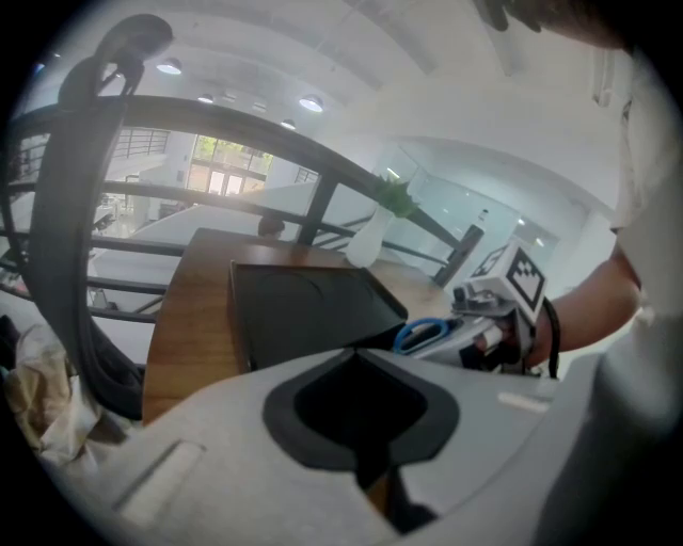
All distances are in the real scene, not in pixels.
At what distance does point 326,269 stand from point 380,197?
0.284 metres

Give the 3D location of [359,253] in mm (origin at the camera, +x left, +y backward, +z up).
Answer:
(-30, -497, 53)

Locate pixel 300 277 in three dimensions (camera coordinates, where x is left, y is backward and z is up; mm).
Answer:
(71, -227, -11)

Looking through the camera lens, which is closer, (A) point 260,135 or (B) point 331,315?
(B) point 331,315

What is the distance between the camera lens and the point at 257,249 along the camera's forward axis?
13.64 inches

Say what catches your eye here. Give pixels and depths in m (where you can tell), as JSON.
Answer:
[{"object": "container", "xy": [310, 309], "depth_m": 0.191}, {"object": "scissors", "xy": [425, 333]}]

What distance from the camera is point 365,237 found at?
0.488 meters

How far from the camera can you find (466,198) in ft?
9.856

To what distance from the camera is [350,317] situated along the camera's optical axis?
0.701 ft

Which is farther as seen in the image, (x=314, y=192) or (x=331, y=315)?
(x=314, y=192)

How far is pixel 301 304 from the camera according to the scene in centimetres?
19.1

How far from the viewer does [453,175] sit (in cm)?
307.6

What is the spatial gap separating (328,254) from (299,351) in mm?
378

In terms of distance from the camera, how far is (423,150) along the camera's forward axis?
10.210ft

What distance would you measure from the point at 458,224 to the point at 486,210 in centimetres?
226.6

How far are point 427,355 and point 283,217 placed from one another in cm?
50.5

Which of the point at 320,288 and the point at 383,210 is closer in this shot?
the point at 320,288

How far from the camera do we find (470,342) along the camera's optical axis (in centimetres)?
11.6
